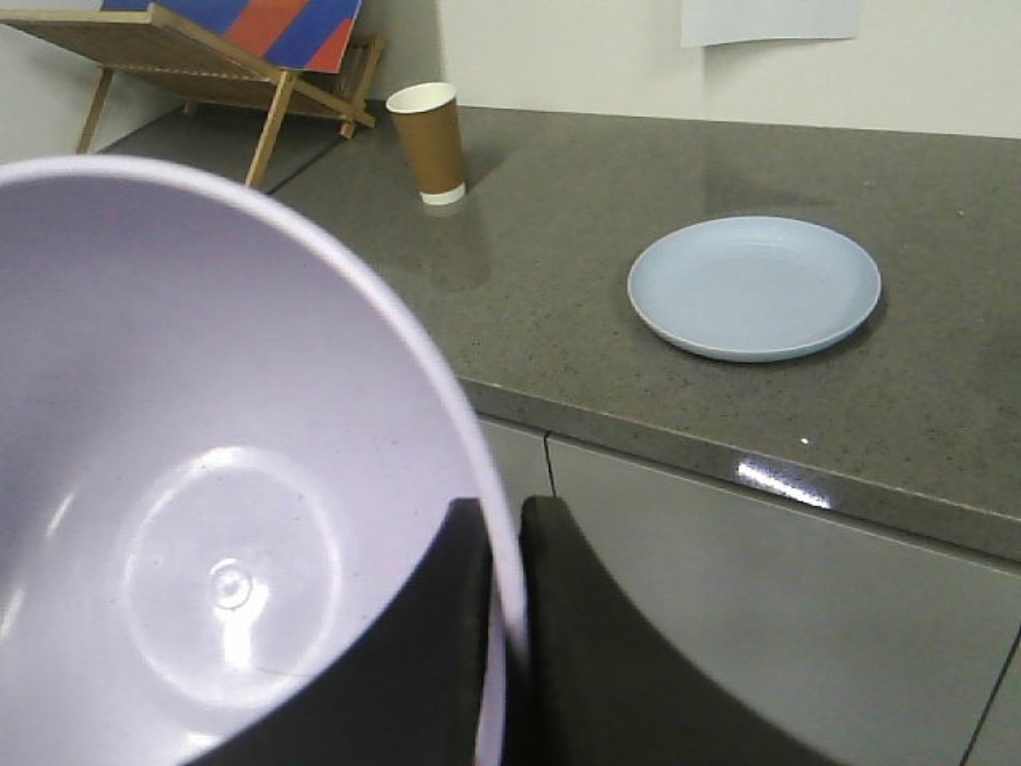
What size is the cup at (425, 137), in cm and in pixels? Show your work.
Real size ≈ 15.2 cm
Edge pixels: (419, 85), (434, 204)
Size in pixels = sqrt((434 - 419)^2 + (204 - 85)^2) = 120 px
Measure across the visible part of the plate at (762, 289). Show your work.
Real size ≈ 22.5 cm
Edge pixels: (629, 289), (879, 289)
Size in pixels = 879 - 629 = 250 px
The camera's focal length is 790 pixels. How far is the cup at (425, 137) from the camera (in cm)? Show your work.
Distance = focal length * real size / size in pixels = 790 * 15.2 / 120 = 100.1 cm
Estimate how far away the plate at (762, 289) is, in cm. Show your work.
Distance = focal length * real size / size in pixels = 790 * 22.5 / 250 = 71.1 cm
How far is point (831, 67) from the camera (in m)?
1.009
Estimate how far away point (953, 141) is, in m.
0.966
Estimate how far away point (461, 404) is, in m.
0.116
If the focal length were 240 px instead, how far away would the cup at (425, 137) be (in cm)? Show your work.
Distance = focal length * real size / size in pixels = 240 * 15.2 / 120 = 30.4 cm
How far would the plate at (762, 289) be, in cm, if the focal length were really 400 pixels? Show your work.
Distance = focal length * real size / size in pixels = 400 * 22.5 / 250 = 36.0 cm
